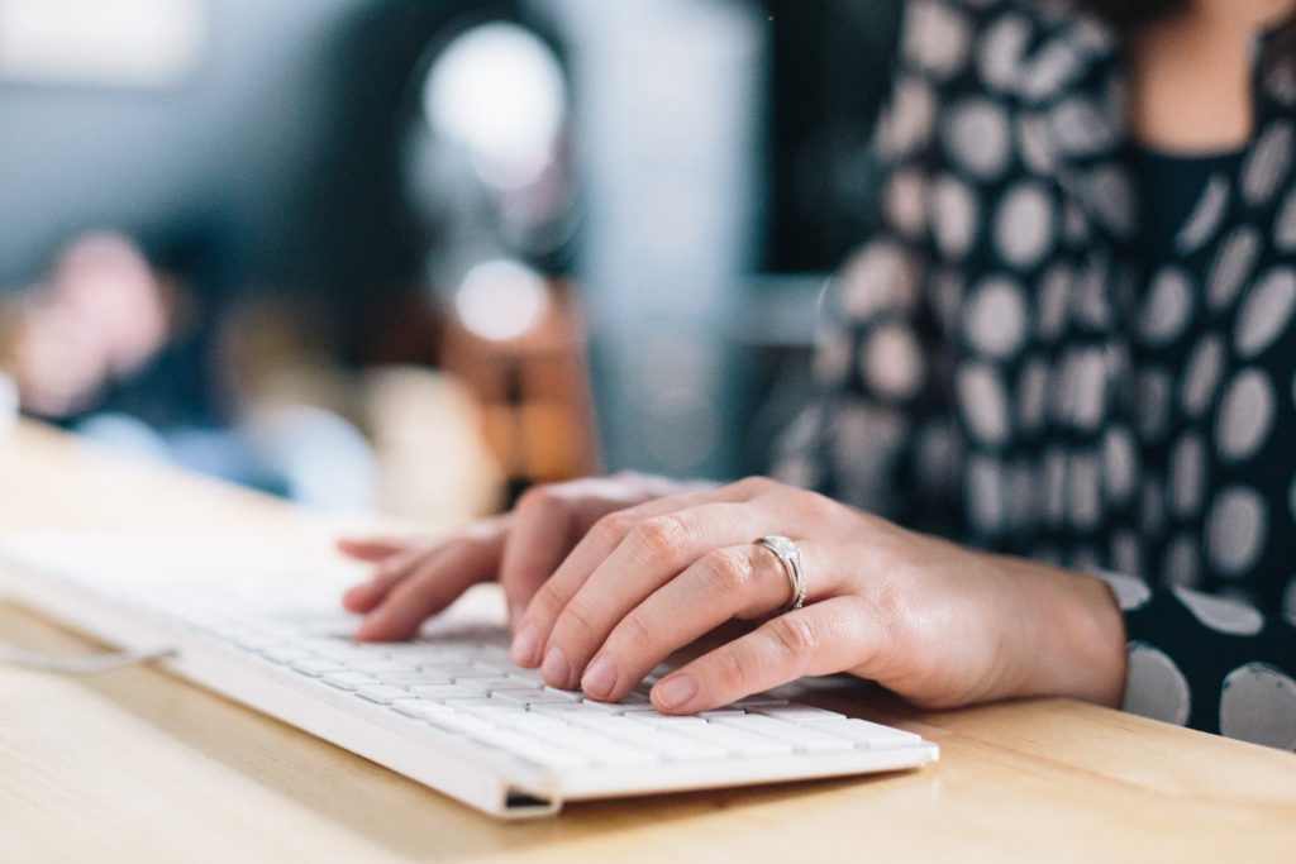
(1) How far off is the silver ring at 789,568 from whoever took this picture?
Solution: Looks like 45.6 cm.
